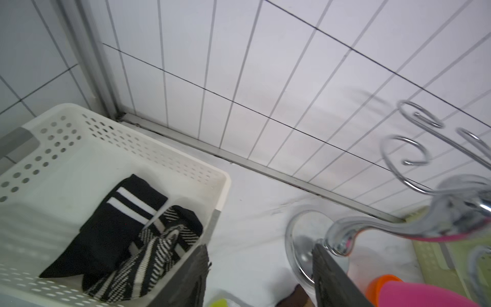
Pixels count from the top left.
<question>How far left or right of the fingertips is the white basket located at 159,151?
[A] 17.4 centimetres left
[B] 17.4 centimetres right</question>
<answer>A</answer>
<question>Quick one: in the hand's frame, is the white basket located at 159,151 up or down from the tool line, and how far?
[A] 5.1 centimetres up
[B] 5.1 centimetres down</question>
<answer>B</answer>
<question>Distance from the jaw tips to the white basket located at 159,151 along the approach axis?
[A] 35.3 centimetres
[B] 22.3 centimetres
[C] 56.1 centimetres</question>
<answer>B</answer>
